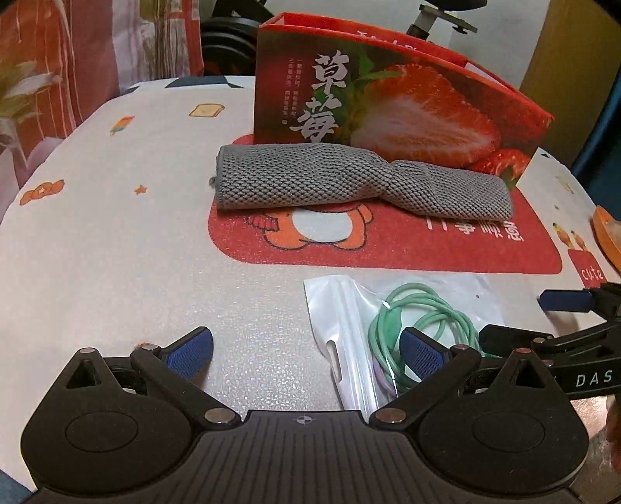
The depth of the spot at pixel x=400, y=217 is 23.8 cm.
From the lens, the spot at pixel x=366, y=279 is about 19.3 cm away.
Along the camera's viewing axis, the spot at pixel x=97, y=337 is 13.9 cm out.
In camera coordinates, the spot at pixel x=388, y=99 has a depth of 21.2 cm.
